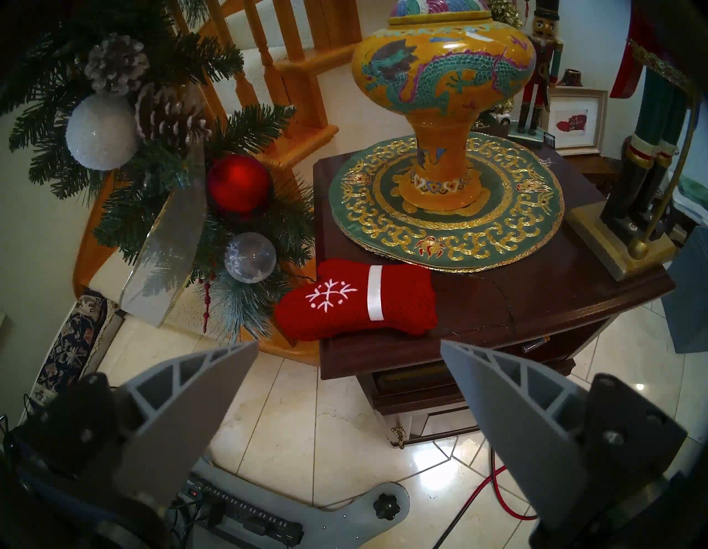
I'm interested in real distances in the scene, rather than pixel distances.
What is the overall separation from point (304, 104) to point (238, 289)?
609 millimetres

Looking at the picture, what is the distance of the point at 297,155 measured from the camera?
73.1cm

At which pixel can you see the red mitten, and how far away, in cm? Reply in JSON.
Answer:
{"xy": [356, 303], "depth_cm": 19.2}

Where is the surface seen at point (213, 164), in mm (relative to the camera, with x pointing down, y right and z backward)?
(-124, -157, -296)

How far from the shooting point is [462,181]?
26.7 centimetres

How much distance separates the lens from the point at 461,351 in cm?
9.2

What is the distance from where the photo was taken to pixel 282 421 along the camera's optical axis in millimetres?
817

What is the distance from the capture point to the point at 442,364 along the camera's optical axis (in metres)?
0.319

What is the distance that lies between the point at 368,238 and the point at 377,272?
0.065 meters

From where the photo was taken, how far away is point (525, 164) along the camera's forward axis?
29.4 centimetres

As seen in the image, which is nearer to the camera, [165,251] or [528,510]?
[165,251]

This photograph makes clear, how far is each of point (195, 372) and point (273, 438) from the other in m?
0.880

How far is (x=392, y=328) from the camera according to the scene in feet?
0.669

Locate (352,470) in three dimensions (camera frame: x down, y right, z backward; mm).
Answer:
(556, 10, -698)

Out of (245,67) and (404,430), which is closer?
(404,430)

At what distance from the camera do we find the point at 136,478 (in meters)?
0.046

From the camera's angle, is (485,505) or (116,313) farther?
(116,313)

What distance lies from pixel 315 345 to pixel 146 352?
862 millimetres
